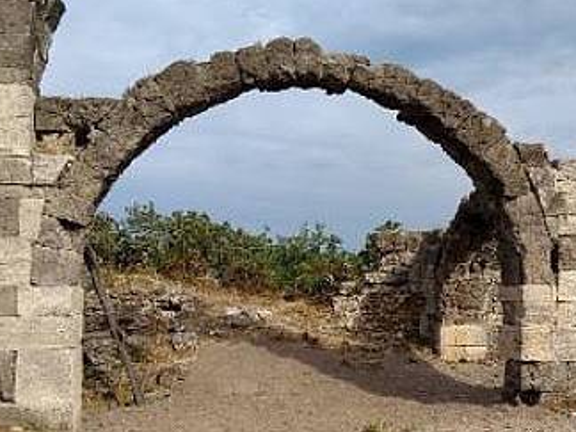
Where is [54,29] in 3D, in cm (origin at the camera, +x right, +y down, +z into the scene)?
(-229, -184, 1041)

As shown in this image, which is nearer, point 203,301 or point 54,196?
point 54,196

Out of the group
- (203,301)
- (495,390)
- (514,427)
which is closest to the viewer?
(514,427)

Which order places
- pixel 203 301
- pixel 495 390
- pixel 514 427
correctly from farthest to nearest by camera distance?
1. pixel 203 301
2. pixel 495 390
3. pixel 514 427

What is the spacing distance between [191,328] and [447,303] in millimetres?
3886

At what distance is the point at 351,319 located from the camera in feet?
54.4

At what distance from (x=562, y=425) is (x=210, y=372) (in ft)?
15.6

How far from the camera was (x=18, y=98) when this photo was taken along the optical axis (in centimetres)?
952

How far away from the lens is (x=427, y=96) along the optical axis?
10.3m

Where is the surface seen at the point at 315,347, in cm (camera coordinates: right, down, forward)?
(39, 185, 1447)

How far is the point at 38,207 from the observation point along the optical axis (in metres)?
9.53

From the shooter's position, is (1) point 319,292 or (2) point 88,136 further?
(1) point 319,292

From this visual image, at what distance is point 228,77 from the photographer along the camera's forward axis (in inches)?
391

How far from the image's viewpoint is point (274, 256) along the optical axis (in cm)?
1899

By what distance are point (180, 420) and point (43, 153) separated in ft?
9.33

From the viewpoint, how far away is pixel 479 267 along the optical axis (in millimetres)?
15801

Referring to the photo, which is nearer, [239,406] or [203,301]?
[239,406]

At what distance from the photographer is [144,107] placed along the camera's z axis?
9.77 m

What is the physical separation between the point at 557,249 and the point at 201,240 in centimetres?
858

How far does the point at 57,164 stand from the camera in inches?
378

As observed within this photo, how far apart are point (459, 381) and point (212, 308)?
413 centimetres

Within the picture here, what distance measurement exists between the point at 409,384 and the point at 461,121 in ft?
12.5

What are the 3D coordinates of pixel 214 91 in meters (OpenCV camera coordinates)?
(-0.69, -1.19, 9.90)
